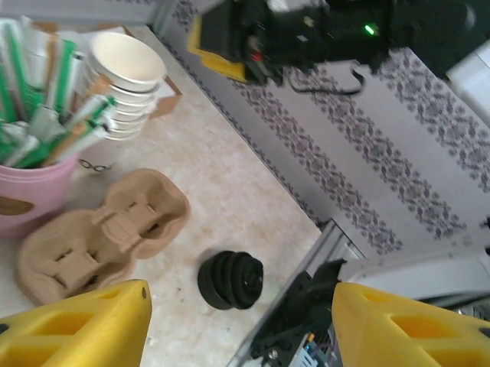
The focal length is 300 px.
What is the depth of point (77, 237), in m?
0.363
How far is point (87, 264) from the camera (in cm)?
36.1
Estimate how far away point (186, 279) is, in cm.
47.6
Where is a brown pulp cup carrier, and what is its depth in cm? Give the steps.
Pixel: (99, 237)
Edges: (23, 289), (182, 192)
Apparent span = √((182 - 23)² + (289 - 192)²) = 186 px
True span ≈ 21.5 cm
Distance = focal length × true span / apparent span = 300 × 21.5 / 186 = 34.7 cm
